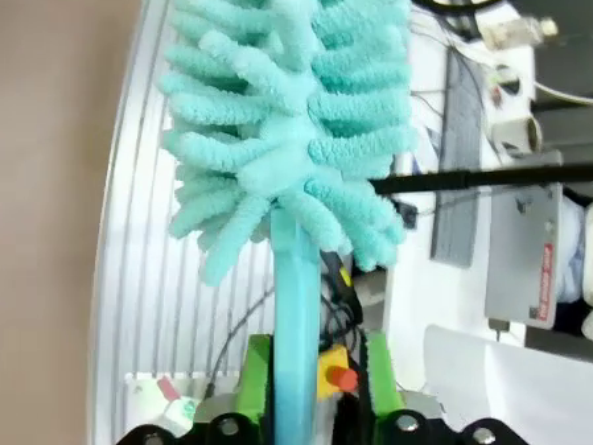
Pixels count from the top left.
Work out how far point (497,403) is from the camera's viewpoint. Report lengths in mm. Format: JSON
=> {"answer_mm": 599}
Say which is more distant from the camera: point (197,314) or point (68,336). Format: JSON
=> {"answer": "point (197,314)"}
Please determine how far apart point (497,403) and point (322,332) are. Report lengths in mm. Format: JSON
=> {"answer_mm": 342}
What's the range from the camera to point (428,95)? Report lengths in mm. Format: JSON
=> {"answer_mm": 884}
